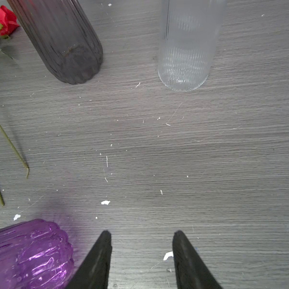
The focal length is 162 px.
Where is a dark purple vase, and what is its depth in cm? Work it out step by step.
Position in the image: (62, 42)
Endpoints: (34, 47), (87, 18)
Size in pixels = sqrt((87 - 34)**2 + (47 - 18)**2) = 60 px
True size ~ 8.8 cm
Distance from the camera = focal length * true size / size in pixels = 162 * 8.8 / 60 = 23.8 cm
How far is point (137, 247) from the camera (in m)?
0.21
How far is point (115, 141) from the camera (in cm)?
25.8
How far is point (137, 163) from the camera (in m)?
0.24
